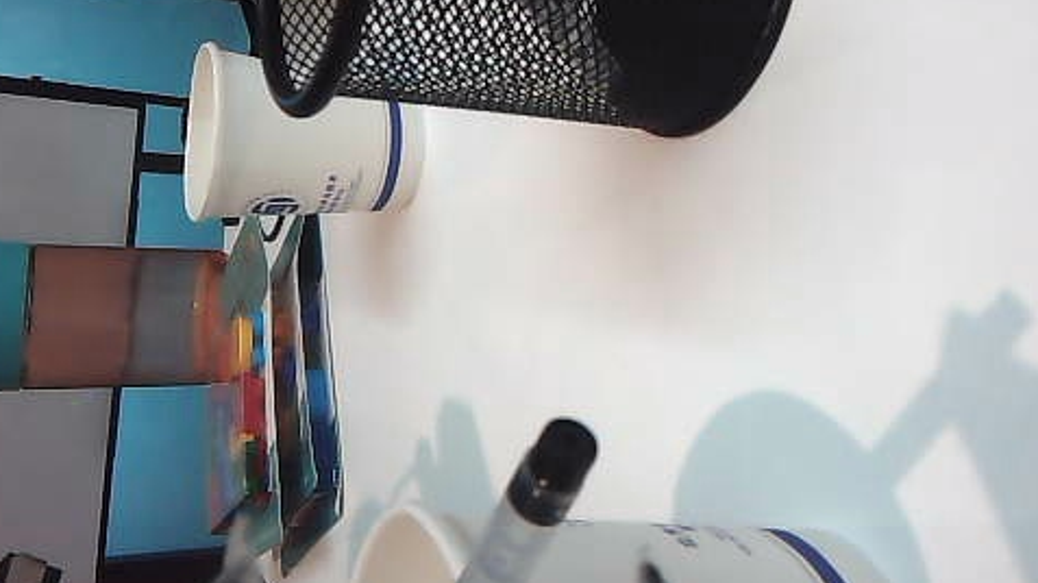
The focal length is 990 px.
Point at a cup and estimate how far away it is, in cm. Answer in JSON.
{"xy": [255, 162], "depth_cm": 37.5}
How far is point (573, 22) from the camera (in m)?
0.208
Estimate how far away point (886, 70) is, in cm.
18.9
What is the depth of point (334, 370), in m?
0.512
